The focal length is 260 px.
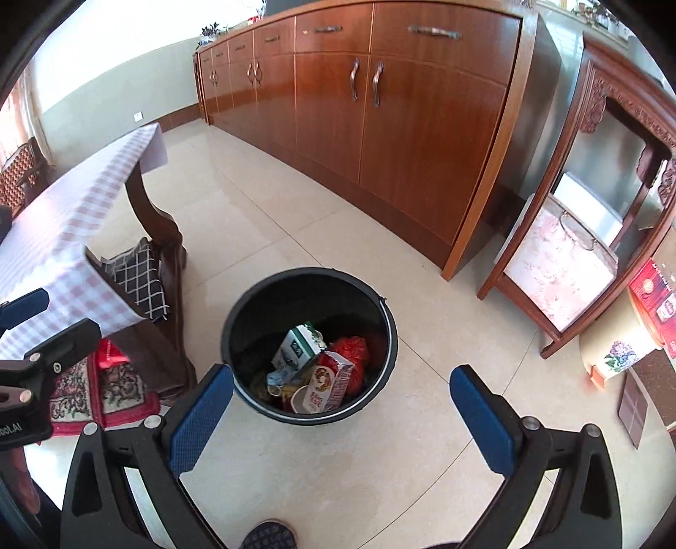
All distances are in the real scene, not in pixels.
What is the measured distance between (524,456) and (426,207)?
703 millimetres

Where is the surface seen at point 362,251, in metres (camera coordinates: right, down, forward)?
(0.065, -0.123, 0.792)

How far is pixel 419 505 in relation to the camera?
1.239 feet

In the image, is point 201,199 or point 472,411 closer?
point 472,411

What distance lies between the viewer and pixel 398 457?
445 mm

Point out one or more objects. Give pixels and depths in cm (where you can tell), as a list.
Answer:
- bucket (270, 296): 41.3 cm
- patterned rug (110, 389)

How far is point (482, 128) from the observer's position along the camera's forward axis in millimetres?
411

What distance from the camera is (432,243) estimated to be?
0.728m

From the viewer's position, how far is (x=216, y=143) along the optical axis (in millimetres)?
1412

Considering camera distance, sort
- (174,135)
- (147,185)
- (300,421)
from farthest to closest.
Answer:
(174,135) > (147,185) > (300,421)

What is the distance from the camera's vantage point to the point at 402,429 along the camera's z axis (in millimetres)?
482

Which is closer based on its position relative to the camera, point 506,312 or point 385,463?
point 385,463

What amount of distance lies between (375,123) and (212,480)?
3.202 ft

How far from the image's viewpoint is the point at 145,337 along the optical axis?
1.093ft

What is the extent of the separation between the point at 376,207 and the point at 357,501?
2.728 feet

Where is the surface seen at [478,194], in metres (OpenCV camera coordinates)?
(0.319, -0.226, 0.511)

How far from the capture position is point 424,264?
772 millimetres

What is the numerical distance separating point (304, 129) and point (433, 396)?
100.5 cm
